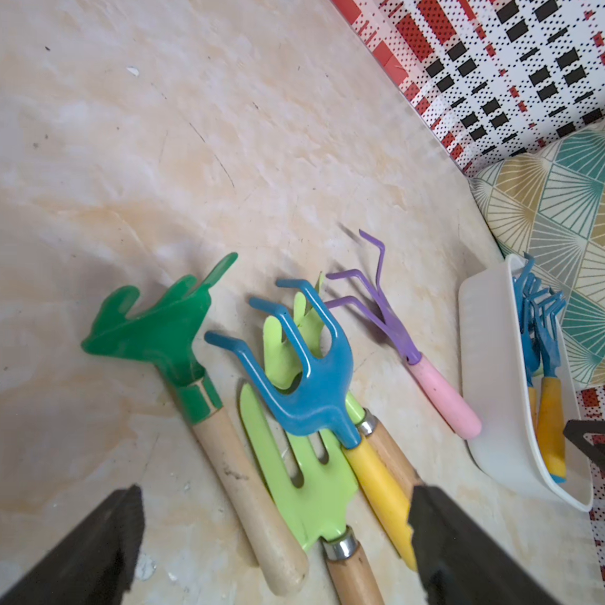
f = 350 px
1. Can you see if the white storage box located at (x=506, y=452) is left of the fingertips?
nope
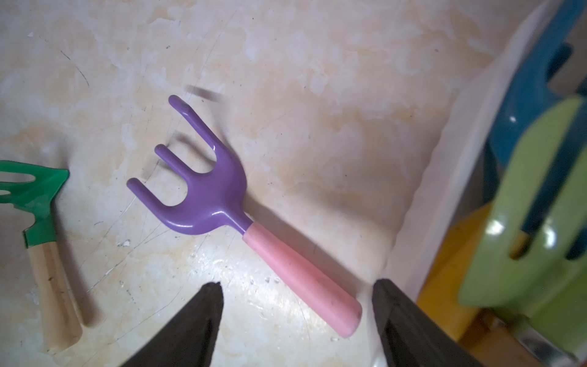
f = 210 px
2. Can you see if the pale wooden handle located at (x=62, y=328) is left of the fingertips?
yep
